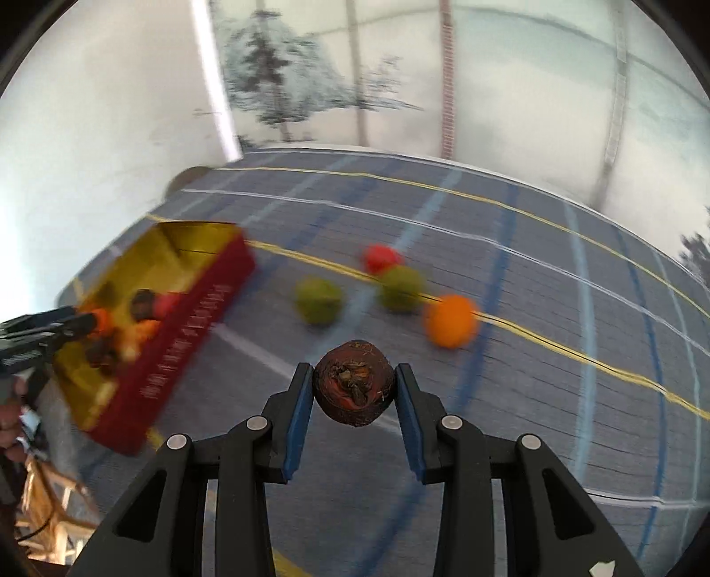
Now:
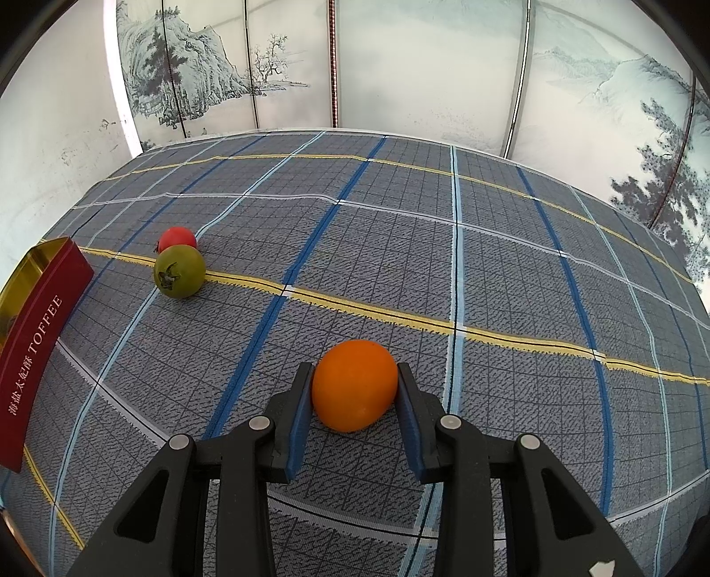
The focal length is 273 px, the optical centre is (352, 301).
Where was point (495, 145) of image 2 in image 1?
[588, 193]
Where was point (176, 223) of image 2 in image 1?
[355, 235]
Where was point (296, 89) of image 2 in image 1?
[409, 111]
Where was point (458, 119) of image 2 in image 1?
[559, 164]
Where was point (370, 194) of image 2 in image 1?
[523, 244]
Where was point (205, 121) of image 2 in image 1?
[308, 126]
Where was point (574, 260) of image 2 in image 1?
[653, 317]
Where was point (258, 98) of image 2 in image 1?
[366, 112]
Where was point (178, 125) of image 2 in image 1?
[278, 125]
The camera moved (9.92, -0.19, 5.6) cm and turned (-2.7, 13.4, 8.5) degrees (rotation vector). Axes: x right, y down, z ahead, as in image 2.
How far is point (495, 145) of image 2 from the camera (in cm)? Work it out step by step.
Match in image 1: (588, 193)
Lens distortion: too large to triangulate
Depth: about 57.0 cm
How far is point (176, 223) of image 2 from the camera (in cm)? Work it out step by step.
Match in image 1: (355, 235)
Lens distortion: too large to triangulate
Depth: about 22.3 cm
